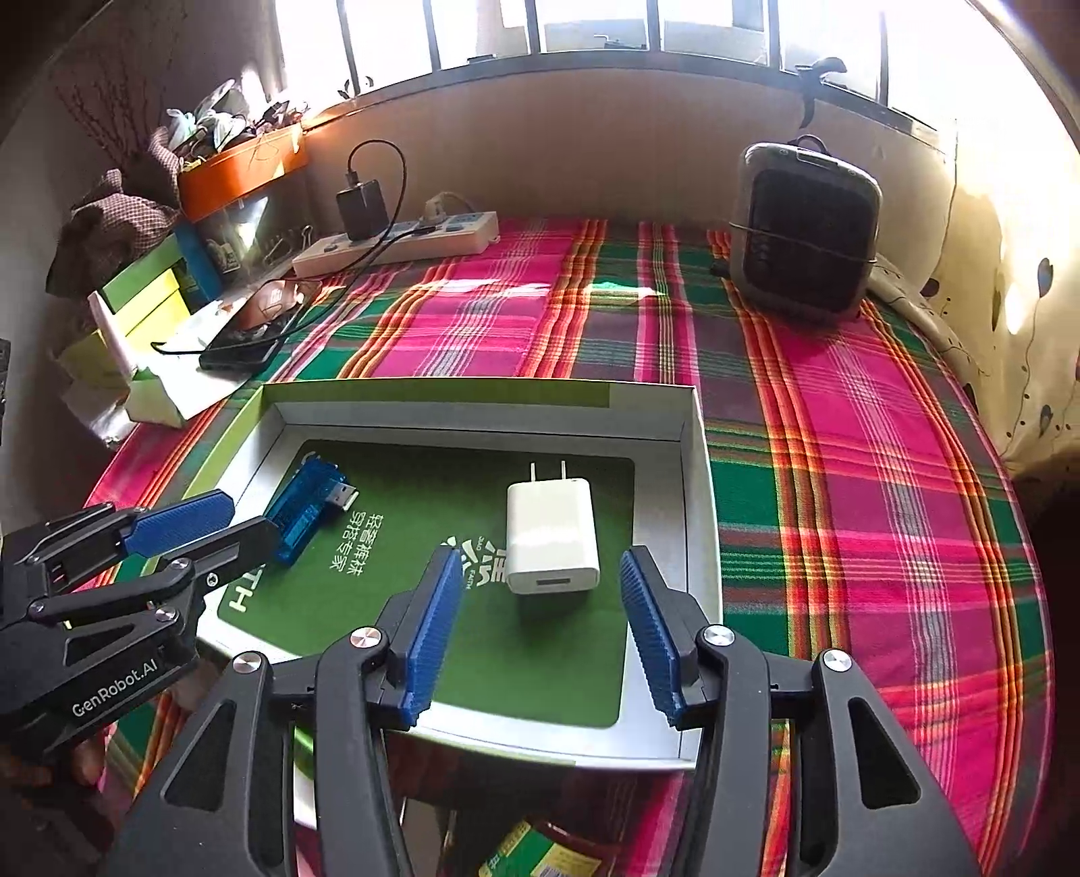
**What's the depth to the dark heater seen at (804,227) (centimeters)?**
21.7 centimeters

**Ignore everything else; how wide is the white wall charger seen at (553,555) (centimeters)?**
3.1 centimeters

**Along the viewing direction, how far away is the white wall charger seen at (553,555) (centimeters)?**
14.0 centimeters

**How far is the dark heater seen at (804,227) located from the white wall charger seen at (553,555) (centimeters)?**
27.9 centimeters

